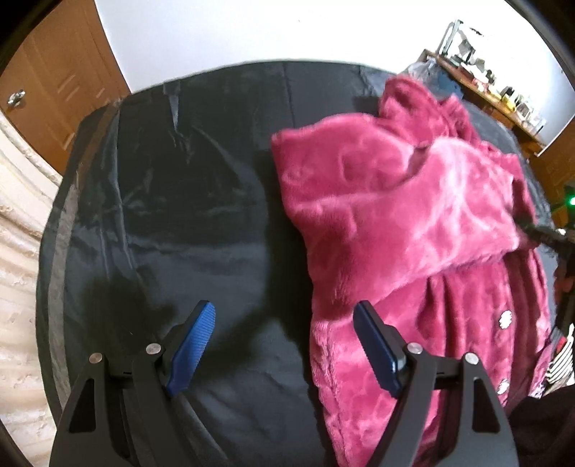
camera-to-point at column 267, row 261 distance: 18.3 cm.
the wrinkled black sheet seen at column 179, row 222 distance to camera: 19.2 cm.
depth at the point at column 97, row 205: 19.7 cm.
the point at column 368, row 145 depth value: 15.9 cm.
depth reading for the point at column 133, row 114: 25.1 cm.
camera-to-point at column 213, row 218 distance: 19.3 cm.
